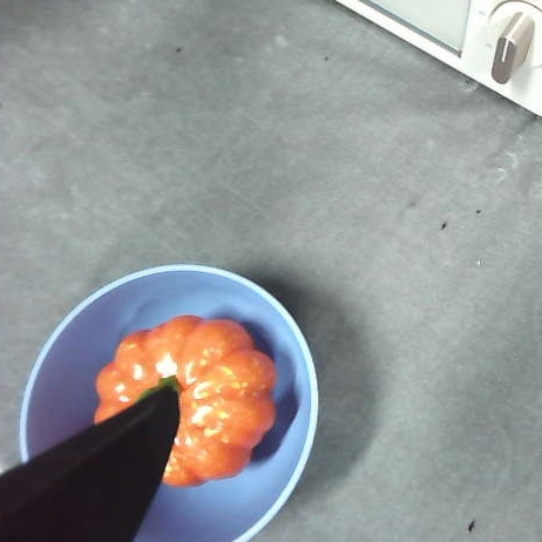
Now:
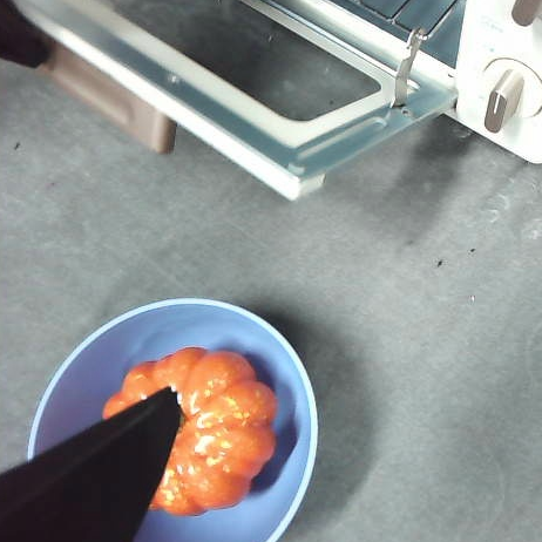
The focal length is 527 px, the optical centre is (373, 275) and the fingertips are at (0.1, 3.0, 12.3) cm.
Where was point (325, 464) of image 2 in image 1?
[327, 433]
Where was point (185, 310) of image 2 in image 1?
[178, 277]
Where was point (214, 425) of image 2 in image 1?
[210, 395]
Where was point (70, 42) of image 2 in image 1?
out of view
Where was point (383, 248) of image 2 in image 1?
[384, 210]
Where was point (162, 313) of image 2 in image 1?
[154, 280]
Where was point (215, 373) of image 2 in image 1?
[211, 342]
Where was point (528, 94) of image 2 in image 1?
[539, 40]
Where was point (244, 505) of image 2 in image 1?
[244, 475]
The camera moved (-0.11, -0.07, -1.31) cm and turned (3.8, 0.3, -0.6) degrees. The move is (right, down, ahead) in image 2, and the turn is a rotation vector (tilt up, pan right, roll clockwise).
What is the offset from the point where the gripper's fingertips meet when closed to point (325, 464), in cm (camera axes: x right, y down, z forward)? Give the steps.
Same point in image 1: (327, 433)
Lens distortion: small
With the camera's turn undone = (327, 433) rotated by (-3.8, -0.3, 0.6) degrees = (321, 471)
Parallax in y = 471 - 464 = 7 px, too small to triangulate
Depth ≈ 29.2 cm
Right of the camera = (x - centre x) × depth / focal length = (325 - 373) × 29.2 / 527 = -2.7 cm
Down from the camera = (y - centre y) × depth / focal length = (464 - 275) × 29.2 / 527 = 10.5 cm
Offset = (right, down, depth) - fingertips = (-2.7, 10.5, 29.2) - (0.1, 3.0, 12.3) = (-2.8, 7.5, 16.9) cm
Would closing now pinch that exact spot? no
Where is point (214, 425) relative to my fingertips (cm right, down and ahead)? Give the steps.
Same point in image 1: (210, 395)
Lens distortion: small
With the camera's turn undone = (210, 395) rotated by (-3.8, -0.3, 0.6) degrees = (203, 431)
Parallax in x = 203 - 214 = -11 px
Pixels from centre = 203 - 373 = -170 px
Depth = (focal length × move right - pixels from centre × move ahead) / parallax = (527 × (-0.11) - (-170) × (-1.31)) / (-11) = (-57.97 - 222.7) / (-11) = -280.67 / (-11) = 25.5 cm
Right of the camera = (x - centre x) × depth / focal length = (214 - 373) × 25.5 / 527 = -7.7 cm
Down from the camera = (y - centre y) × depth / focal length = (425 - 275) × 25.5 / 527 = 7.3 cm
Offset = (right, down, depth) - fingertips = (-7.7, 7.3, 25.5) - (0.1, 3.0, 12.3) = (-7.8, 4.3, 13.2) cm
Would closing now pinch that exact spot? no
